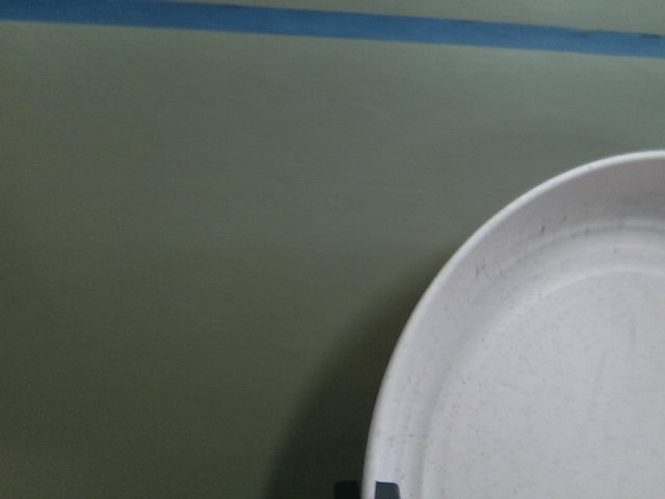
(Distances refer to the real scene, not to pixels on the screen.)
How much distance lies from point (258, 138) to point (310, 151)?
1.9 cm

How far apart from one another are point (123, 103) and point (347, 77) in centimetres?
8.0

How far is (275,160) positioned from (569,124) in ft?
0.372

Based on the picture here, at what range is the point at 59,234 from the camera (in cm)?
16.5

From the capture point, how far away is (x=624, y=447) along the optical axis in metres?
0.170

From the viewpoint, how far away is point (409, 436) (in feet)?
0.515

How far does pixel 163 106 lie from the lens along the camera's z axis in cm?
17.0

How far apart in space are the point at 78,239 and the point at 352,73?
0.113 meters

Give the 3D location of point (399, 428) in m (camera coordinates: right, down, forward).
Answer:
(0.021, 0.057, 0.155)

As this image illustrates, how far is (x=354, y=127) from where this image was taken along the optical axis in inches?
6.97

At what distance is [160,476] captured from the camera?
0.536 ft

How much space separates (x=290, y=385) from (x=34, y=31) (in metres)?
0.152

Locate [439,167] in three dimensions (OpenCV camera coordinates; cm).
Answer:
(3.9, -3.1, 18.0)

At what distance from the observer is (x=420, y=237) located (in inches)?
7.01

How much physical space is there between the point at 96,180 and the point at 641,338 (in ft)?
0.667

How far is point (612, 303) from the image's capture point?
0.177m

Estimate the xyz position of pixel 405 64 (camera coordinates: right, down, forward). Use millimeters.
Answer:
(27, -70, 180)

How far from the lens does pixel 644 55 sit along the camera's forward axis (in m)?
0.189
